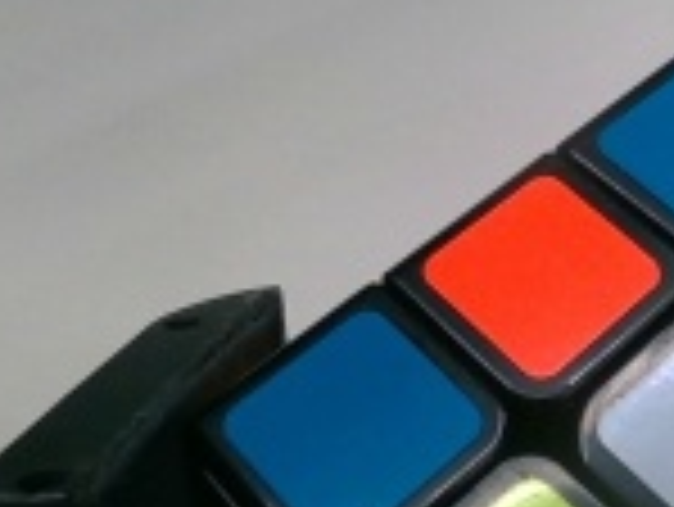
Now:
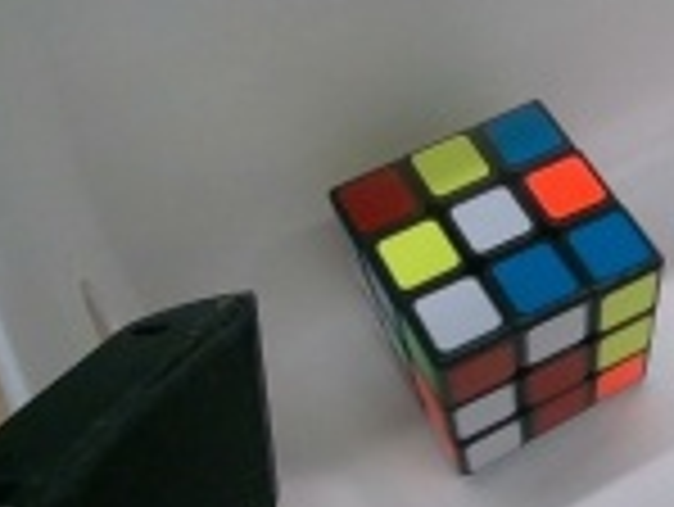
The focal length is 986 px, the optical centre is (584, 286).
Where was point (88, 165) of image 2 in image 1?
out of view
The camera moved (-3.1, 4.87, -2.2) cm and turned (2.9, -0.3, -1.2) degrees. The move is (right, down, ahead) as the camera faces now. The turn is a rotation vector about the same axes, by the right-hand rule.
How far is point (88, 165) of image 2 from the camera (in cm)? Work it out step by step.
In image 1: out of view, so can't triangulate
Depth ≈ 18.4 cm
